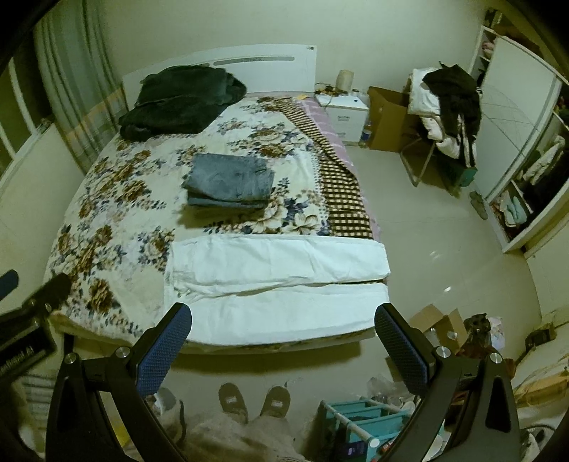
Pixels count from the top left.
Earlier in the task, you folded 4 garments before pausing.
**Quick check: how far is the spot at [216, 286] from the bed at pixel [117, 198] (inches)?**
31.9

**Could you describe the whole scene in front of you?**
I'm looking down at a bedroom with a large bed covered in a floral sheet, with clothing laid and folded on top. A white nightstand, a chair piled with clothes and an open wardrobe are on the right. Cardboard boxes and a teal basket sit on the pale floor nearby.

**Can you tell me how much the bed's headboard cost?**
No, I can't tell its price from a photo.

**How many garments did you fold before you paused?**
4 garments

**How much farther off is the spot at [226, 229] than the spot at [216, 286] (inches)?**
4.5

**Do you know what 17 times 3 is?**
Yes, 17 times 3 is 51.

**what depth is the bed at pixel [117, 198] at
In inches, please.**
37.3

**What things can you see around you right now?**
Bed, clothes, curtain, nightstand, cardboard boxes, wardrobe, slippers, teal basket.

